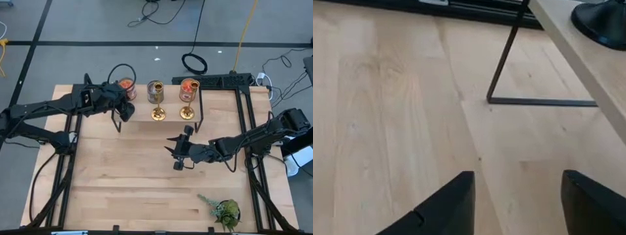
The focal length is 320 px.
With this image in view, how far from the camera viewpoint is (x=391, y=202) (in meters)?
0.28

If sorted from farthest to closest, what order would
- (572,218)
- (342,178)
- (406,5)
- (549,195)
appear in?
(406,5), (549,195), (342,178), (572,218)

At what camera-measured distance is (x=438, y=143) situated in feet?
1.14

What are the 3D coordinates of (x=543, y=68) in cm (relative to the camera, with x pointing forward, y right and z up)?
(51.8, 12.1, 8.0)

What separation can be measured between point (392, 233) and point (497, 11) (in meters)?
0.57

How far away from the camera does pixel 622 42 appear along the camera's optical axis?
0.28m

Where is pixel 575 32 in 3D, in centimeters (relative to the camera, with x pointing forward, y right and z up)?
(28.2, 9.5, 7.6)

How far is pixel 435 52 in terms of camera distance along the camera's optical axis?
1.551 ft

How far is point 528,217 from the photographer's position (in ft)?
1.01

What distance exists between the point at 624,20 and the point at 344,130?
290mm

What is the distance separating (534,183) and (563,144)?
0.280ft

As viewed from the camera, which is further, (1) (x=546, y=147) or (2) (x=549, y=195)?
(1) (x=546, y=147)

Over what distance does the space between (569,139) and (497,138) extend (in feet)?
0.34

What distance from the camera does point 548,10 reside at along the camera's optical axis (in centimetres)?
30.3

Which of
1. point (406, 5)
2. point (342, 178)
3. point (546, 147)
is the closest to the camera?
point (342, 178)

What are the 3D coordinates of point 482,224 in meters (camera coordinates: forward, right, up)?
(0.289, 0.012, -0.099)

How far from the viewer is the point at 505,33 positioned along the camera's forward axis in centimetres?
57.1

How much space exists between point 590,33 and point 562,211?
6.99 inches

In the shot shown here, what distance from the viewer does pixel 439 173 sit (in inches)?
12.56

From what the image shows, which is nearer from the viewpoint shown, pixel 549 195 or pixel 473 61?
pixel 549 195

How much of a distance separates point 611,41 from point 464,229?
24.9 cm

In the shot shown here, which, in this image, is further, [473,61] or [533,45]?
[533,45]

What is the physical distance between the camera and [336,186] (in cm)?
28.2
